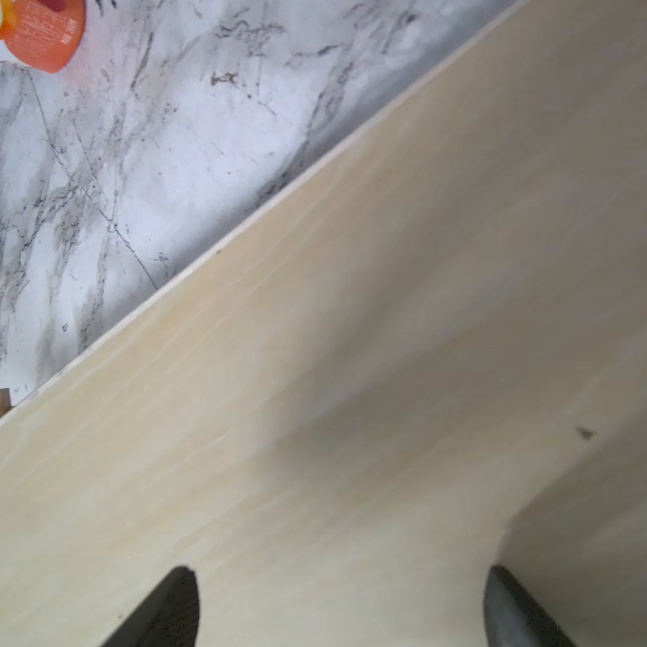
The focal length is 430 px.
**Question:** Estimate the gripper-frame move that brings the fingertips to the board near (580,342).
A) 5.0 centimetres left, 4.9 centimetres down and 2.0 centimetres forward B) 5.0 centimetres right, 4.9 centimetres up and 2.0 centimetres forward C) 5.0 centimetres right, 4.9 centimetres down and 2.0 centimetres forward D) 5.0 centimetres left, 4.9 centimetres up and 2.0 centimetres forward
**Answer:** B

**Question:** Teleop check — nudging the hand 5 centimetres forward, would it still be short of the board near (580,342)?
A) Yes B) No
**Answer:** B

